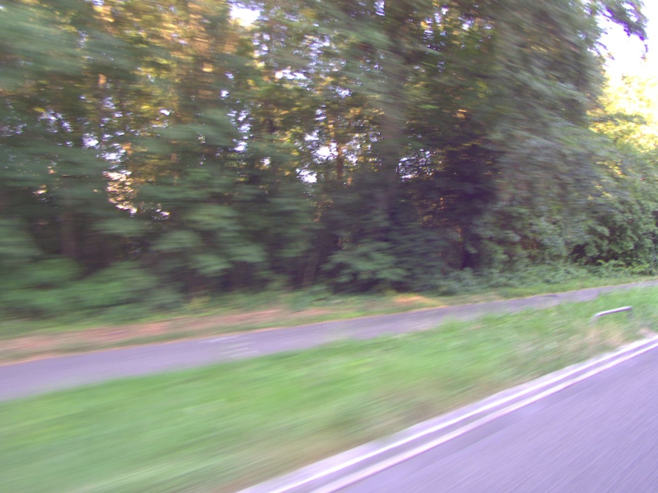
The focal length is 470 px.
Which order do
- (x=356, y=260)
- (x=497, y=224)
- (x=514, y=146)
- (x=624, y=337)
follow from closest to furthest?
(x=624, y=337), (x=514, y=146), (x=356, y=260), (x=497, y=224)

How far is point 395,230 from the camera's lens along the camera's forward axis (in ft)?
41.5

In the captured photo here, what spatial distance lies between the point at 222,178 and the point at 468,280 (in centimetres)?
968

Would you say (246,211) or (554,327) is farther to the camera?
(246,211)

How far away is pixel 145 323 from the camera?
8.22 meters

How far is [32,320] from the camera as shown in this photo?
7882 millimetres

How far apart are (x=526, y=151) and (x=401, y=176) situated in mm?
8612

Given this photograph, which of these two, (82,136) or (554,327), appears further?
(82,136)

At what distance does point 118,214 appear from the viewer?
952 centimetres

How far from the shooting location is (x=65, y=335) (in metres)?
6.95

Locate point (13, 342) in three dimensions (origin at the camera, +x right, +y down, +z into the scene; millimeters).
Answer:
(-4564, 1346, 6701)

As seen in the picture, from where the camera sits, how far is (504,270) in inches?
726

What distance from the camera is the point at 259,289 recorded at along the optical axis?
39.8 feet

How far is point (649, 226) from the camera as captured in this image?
25.3m

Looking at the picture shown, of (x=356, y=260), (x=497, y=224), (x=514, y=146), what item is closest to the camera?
(x=514, y=146)

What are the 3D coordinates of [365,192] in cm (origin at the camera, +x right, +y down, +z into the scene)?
(106, -152, 1377)

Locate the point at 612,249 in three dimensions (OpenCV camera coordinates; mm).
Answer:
(16229, 158, 27017)

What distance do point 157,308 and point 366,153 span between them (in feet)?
19.7

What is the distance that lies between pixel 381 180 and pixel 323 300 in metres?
3.66

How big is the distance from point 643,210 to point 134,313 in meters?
25.7

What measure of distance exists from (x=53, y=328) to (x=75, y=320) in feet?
1.57

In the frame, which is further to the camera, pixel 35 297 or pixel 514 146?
pixel 514 146

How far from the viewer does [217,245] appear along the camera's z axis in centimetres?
1001
